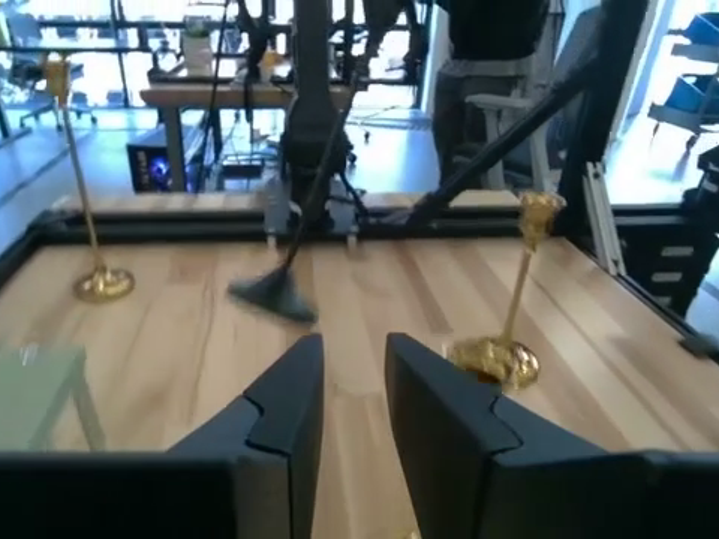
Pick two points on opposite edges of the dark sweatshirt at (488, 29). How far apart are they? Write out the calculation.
Real size ≈ 35.3 cm
Edges: (450, 29), (541, 29)
Size in pixels = 541 - 450 = 91 px
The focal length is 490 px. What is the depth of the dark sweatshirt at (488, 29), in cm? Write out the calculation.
Distance from the camera = focal length × real size / size in pixels = 490 × 35.3 / 91 = 190.1 cm
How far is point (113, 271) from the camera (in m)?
0.600
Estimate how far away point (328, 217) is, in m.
0.702
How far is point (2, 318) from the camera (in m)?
0.522
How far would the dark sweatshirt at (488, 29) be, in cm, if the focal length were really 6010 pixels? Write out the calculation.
Distance from the camera = focal length × real size / size in pixels = 6010 × 35.3 / 91 = 2331.4 cm
